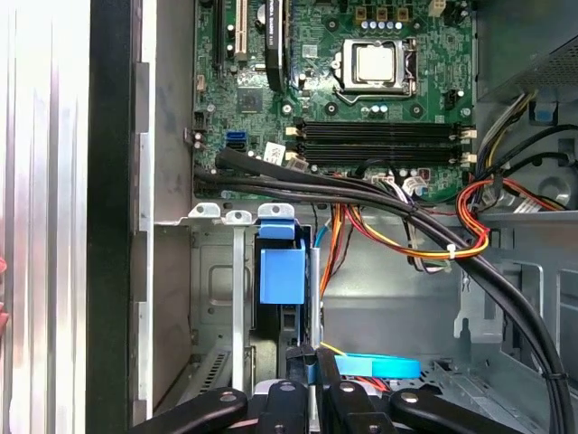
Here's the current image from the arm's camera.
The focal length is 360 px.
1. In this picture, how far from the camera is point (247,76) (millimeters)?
312 mm
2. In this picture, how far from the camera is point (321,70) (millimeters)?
312 mm
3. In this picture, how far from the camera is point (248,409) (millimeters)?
106 mm
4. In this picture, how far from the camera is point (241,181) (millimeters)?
248 mm
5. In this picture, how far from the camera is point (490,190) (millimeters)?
314 mm
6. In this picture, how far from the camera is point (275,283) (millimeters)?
170 mm
